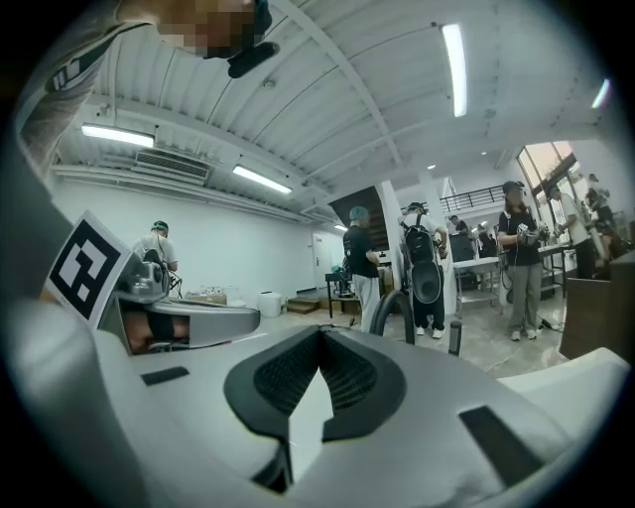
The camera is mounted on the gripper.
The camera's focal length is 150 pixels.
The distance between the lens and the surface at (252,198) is 363 centimetres.
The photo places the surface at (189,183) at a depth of 213 centimetres.
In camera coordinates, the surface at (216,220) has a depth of 298 centimetres.
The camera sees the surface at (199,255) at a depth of 264 centimetres.
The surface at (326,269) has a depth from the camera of 574 centimetres.
